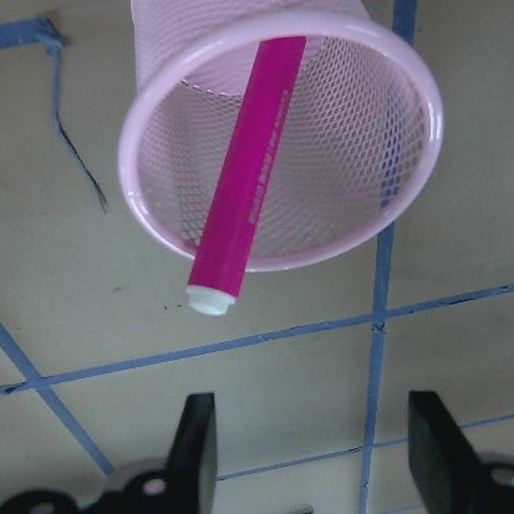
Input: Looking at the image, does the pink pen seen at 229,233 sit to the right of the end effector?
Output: no
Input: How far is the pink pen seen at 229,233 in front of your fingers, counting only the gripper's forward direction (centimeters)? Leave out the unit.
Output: 1.1
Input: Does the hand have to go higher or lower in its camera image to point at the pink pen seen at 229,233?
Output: up
